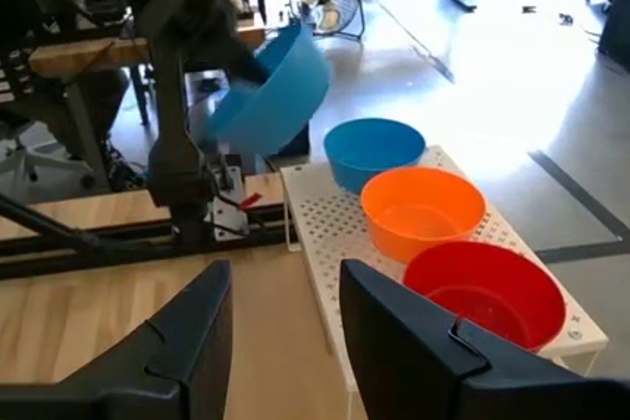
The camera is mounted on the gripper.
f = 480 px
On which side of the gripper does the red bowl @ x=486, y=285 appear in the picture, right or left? right
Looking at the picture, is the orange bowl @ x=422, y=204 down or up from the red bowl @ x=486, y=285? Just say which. up
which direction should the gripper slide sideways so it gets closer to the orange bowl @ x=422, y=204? right
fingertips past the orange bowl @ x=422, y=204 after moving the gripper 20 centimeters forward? No.
